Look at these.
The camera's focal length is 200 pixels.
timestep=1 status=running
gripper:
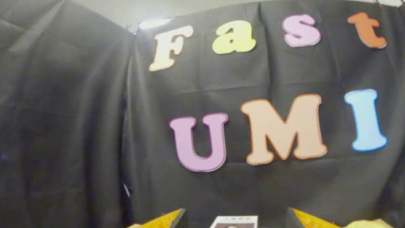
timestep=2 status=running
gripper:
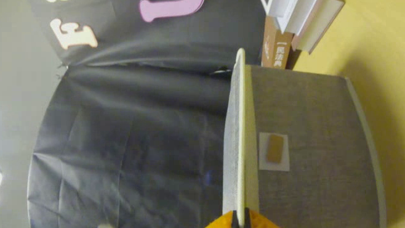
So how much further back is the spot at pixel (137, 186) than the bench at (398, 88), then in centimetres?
65.7
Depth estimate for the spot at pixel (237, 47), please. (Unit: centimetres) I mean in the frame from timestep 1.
105.1
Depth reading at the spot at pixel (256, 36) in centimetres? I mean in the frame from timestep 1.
102.4
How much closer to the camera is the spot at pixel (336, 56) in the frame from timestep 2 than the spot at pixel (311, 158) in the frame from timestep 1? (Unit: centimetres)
48.7
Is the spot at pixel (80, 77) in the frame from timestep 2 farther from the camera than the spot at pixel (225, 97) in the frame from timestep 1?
yes
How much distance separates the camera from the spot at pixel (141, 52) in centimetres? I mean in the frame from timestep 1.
134.1
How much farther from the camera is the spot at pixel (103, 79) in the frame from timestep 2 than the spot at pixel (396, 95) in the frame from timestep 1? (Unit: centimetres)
53.2
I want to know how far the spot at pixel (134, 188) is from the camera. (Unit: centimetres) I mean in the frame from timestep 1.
105.2
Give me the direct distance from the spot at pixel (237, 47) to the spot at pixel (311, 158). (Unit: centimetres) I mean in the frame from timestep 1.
76.2
